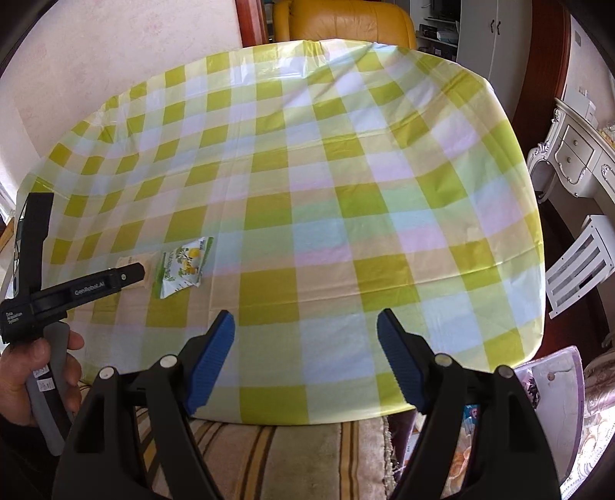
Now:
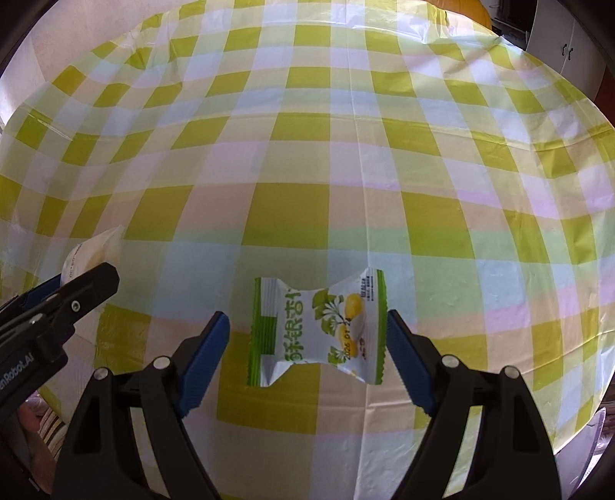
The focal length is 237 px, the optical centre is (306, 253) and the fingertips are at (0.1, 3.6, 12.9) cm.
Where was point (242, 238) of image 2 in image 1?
[164, 240]
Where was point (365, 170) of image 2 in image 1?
[229, 191]
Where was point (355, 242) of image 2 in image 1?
[214, 230]
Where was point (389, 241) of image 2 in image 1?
[232, 226]
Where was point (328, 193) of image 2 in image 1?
[206, 209]
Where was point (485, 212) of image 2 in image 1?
[314, 193]
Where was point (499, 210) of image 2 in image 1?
[330, 189]
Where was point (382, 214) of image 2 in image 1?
[232, 213]
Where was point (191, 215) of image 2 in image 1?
[143, 234]
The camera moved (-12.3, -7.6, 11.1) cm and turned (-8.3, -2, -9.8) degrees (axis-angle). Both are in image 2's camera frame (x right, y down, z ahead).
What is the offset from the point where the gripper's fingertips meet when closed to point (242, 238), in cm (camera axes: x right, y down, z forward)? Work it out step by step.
In image 1: (164, 240)
Lens distortion: too large to triangulate
Estimated depth ≈ 15.5 cm
Right of the camera = (x − centre x) × depth / focal length = (242 − 306) × 15.5 / 237 = -4.2 cm
Down from the camera = (y − centre y) × depth / focal length = (238 − 253) × 15.5 / 237 = -1.0 cm
From the fingertips = (right, down, depth) − fingertips = (-4.2, -1.0, 15.5) − (0.1, 3.6, 12.9) = (-4.3, -4.6, 2.6) cm
If I closed now, would that point be between the fingertips? no
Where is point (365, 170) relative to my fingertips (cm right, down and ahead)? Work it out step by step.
In image 1: (229, 191)
Lens distortion: too large to triangulate
Estimated depth ≈ 18.2 cm
Right of the camera ≈ 4.9 cm
Down from the camera ≈ -6.8 cm
From the fingertips = (right, down, depth) − fingertips = (4.9, -6.8, 18.2) − (0.1, 3.6, 12.9) = (4.8, -10.4, 5.3) cm
If I closed now, would that point be between the fingertips? no
